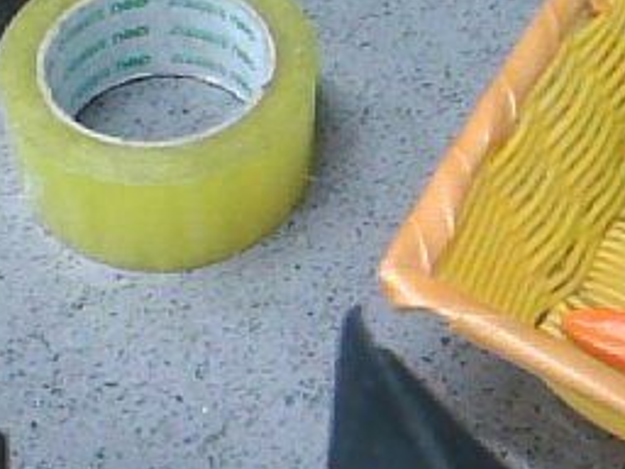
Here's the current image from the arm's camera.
- In this picture, how far from the camera is the spot at x=438, y=91? Round it.
- 46 centimetres
- From the camera, how far is the spot at x=225, y=162? Round it.
- 38 centimetres
- For this image, is the spot at x=491, y=423 less than 30 centimetres away from the camera?
- No
- Estimate how far from the lens the spot at x=313, y=221 is. Round it.
- 43 centimetres
